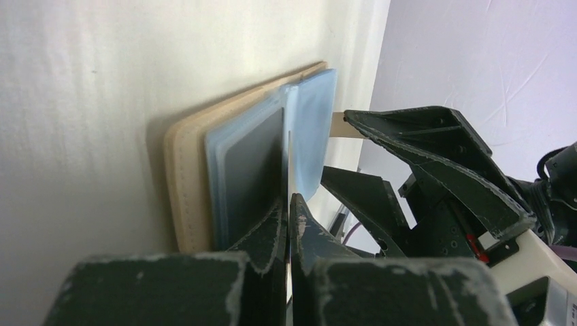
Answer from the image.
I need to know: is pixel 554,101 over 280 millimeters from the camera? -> Yes.
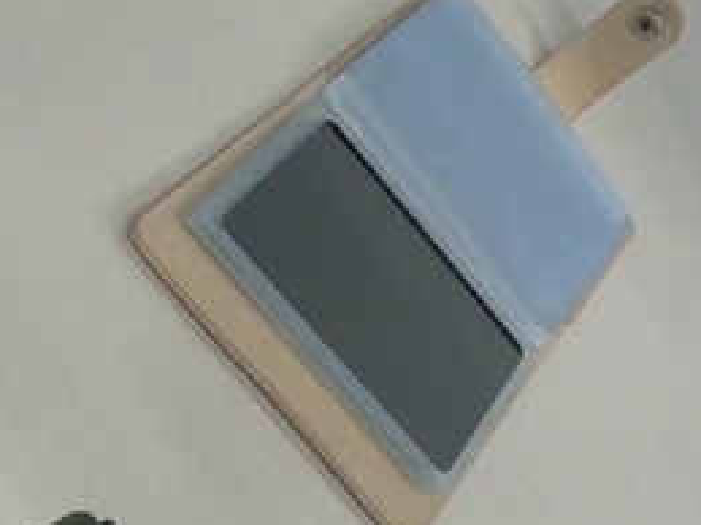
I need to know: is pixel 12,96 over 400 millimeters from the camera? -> No.
